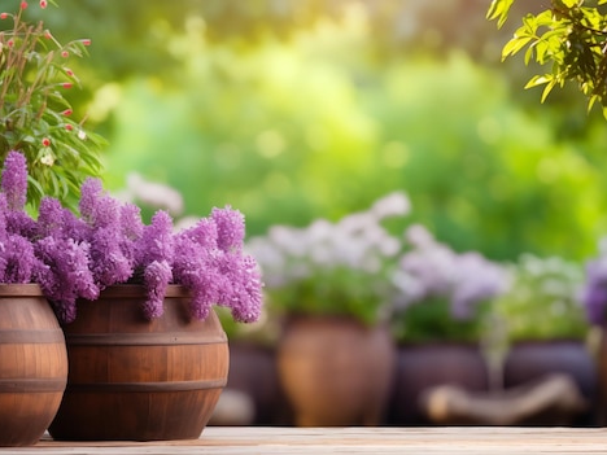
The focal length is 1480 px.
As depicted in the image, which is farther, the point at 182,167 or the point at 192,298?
the point at 182,167

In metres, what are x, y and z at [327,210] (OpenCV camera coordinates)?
(0.45, -0.31, 27.52)

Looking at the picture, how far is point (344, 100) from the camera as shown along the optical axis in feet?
103

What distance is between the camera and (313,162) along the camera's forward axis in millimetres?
29823

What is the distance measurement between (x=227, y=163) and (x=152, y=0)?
1553 centimetres

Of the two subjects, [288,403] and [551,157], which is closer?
[288,403]

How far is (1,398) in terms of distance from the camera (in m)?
4.41

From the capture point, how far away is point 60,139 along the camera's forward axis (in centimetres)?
558

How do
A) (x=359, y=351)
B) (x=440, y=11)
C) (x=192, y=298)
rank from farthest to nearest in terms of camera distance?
(x=440, y=11)
(x=359, y=351)
(x=192, y=298)

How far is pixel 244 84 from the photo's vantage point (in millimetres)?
19504

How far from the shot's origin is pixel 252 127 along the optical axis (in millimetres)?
29298

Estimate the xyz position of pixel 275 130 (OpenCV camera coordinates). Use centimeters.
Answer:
(-56, -197, 2996)

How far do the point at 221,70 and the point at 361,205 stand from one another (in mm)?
10551

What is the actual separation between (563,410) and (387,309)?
1.52m

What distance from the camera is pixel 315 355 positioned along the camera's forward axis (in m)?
10.7

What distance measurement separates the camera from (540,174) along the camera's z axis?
28.6 metres

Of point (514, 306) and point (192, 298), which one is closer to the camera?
point (192, 298)

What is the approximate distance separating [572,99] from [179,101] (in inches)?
711

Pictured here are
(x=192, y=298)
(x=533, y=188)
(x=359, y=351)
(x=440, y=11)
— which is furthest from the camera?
(x=533, y=188)

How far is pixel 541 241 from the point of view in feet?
91.2

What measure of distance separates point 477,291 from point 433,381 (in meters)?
0.80

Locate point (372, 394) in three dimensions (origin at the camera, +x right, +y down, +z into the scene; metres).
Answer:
(0.51, 1.22, 10.80)

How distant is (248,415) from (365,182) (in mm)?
17437
